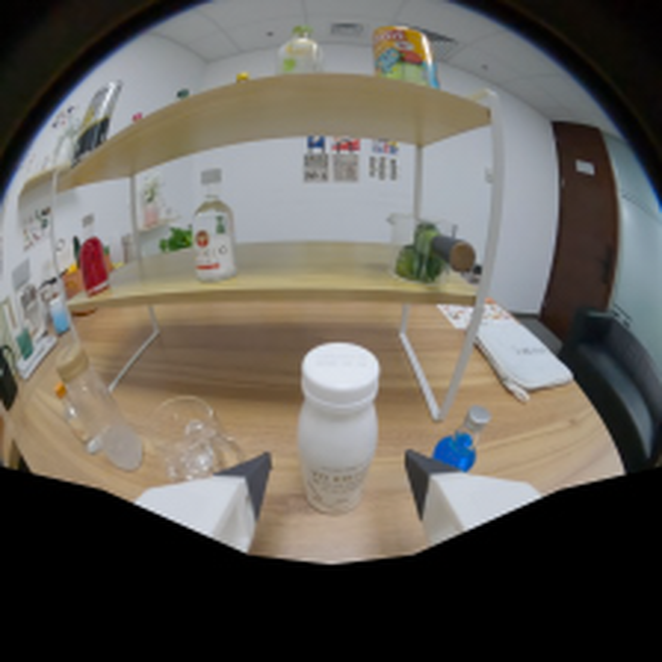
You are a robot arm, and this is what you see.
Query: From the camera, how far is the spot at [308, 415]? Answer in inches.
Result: 5.1 in
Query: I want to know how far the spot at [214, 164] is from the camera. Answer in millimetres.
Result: 1576 mm
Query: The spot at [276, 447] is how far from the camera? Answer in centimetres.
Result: 24.5 cm
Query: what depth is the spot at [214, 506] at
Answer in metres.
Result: 0.065 m
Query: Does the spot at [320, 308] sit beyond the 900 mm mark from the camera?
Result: no
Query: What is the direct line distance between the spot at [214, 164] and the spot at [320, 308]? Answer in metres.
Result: 1.904 m
